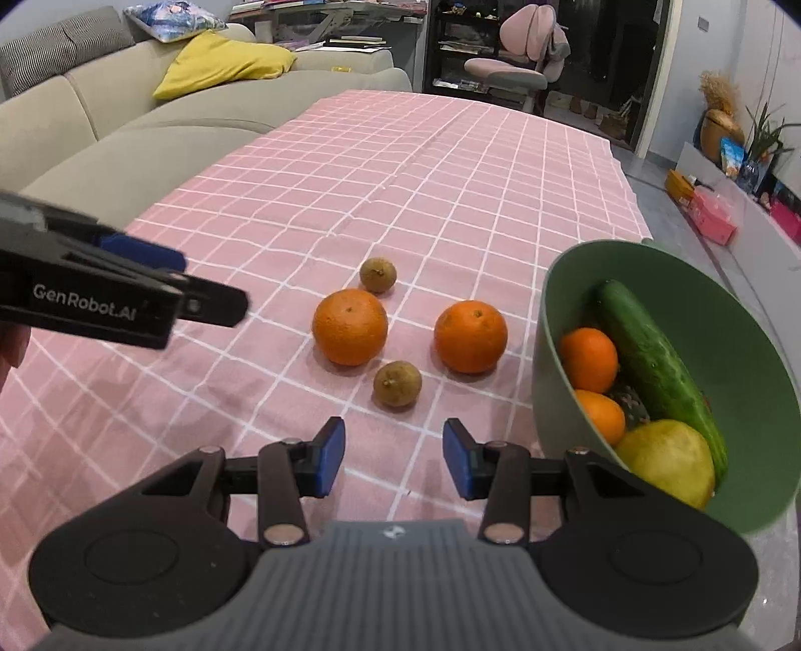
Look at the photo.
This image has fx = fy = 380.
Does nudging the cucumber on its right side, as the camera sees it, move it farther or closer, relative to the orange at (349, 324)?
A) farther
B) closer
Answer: B)
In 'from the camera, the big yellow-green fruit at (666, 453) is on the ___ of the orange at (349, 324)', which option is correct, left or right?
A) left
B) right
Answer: B)
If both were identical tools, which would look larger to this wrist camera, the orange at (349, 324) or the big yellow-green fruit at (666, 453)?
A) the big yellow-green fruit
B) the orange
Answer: A)
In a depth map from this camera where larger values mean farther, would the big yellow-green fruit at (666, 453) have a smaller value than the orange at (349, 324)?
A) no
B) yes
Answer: B)
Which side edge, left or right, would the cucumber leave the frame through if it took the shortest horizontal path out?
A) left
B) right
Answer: B)
